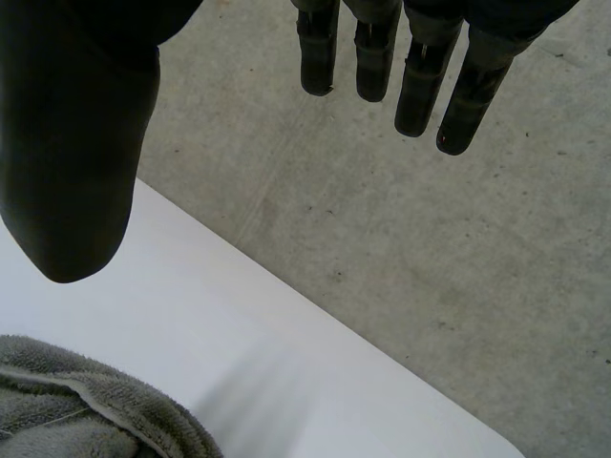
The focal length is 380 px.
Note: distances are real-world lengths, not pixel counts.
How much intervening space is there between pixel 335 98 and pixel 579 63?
37.5 cm

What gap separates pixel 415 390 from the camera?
0.636m

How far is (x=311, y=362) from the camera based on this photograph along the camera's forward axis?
1.833 ft

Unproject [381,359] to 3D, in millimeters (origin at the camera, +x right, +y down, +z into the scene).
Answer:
(142, 239, 671)

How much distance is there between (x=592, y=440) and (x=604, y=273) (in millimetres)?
279

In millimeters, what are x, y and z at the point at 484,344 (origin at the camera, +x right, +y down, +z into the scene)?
(314, 206, 644)

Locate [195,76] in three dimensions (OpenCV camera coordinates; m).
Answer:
(-0.215, -0.301, 0.755)

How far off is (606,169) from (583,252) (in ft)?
0.427

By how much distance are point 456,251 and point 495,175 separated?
5.52 inches

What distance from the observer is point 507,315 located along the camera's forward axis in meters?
0.628

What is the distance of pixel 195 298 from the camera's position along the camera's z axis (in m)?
0.543

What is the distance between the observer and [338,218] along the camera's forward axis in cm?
69.8

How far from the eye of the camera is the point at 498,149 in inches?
23.76

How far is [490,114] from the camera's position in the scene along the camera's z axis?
60.0 centimetres

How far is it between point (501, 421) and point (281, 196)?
0.562 meters

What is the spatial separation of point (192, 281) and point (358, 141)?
1.213ft

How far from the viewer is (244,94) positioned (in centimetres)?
72.6

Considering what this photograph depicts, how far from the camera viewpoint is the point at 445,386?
2.206 feet
